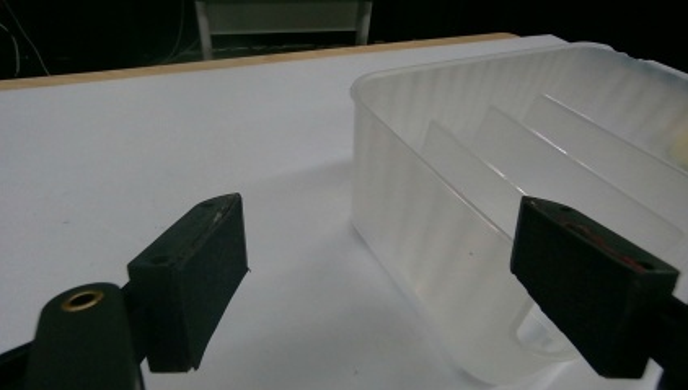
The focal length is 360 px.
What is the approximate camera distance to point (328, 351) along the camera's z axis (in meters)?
0.169

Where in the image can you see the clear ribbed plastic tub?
(455,180)

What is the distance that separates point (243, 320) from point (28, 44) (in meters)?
1.736

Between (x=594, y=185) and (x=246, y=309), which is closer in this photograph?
(x=246, y=309)

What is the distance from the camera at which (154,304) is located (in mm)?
65

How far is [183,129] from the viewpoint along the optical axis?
28.2cm

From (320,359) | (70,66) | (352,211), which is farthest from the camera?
(70,66)

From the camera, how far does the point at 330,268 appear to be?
8.00 inches

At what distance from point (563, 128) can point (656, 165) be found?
0.059m

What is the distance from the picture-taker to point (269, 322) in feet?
0.578

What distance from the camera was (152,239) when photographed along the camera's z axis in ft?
0.670

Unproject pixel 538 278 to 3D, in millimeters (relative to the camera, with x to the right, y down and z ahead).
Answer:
(48, 21, 87)

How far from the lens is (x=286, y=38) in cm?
173.8

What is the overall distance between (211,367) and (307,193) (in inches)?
4.86

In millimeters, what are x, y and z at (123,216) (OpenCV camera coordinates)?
(-134, 13, 213)

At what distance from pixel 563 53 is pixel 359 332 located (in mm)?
244

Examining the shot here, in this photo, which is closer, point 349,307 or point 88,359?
point 88,359

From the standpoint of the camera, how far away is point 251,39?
166.2cm
